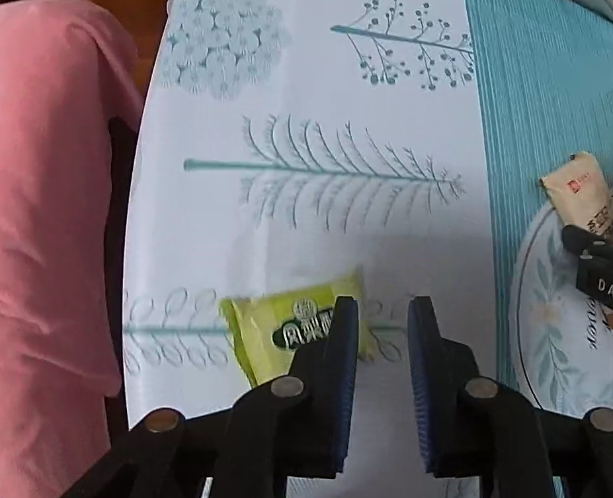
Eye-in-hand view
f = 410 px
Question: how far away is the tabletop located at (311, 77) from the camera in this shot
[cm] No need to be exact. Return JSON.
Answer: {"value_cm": 22}

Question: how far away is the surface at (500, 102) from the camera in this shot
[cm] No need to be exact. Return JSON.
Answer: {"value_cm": 25}

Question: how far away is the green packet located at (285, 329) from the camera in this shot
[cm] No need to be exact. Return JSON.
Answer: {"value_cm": 20}

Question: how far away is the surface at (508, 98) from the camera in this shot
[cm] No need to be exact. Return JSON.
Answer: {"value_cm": 25}

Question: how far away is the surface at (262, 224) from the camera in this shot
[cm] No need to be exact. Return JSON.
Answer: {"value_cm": 21}

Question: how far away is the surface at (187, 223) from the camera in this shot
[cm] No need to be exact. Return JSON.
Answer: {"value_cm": 20}

